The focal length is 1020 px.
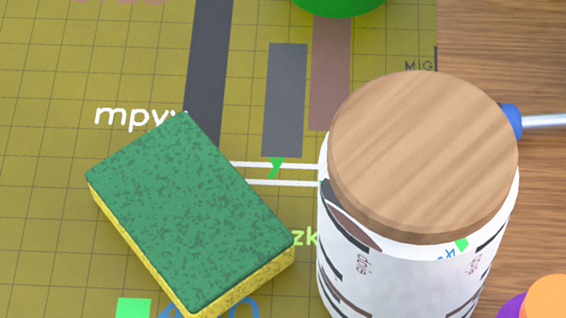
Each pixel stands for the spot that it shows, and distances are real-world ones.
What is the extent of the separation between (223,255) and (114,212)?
2.46 inches

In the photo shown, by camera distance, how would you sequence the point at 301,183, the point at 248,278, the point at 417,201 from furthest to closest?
the point at 301,183 > the point at 248,278 > the point at 417,201

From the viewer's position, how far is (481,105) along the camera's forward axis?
16.77 inches

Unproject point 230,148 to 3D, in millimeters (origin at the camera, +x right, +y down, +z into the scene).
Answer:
(-29, -6, 575)

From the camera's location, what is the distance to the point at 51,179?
0.567 metres

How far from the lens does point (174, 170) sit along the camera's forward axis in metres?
0.536

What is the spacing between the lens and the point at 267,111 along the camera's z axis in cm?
58.6

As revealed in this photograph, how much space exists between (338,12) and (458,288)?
0.736 ft

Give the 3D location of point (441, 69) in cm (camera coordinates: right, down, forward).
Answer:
(9.3, -5.3, 59.9)

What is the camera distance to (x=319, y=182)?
434 mm

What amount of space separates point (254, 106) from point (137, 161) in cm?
8.5

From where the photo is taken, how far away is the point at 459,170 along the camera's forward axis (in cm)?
41.1

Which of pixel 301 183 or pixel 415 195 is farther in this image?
pixel 301 183

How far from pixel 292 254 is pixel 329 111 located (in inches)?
3.91

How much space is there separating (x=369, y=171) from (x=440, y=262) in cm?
4.8

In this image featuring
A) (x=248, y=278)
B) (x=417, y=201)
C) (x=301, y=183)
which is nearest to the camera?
(x=417, y=201)

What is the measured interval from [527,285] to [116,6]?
0.298 m

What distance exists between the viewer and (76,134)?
581 mm

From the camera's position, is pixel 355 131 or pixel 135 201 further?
pixel 135 201

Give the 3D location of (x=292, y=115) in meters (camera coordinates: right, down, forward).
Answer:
(0.006, -0.025, 0.585)

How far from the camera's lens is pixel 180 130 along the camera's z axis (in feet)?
1.799

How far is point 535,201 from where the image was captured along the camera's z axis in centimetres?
55.3

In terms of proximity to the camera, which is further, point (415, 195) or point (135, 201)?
point (135, 201)
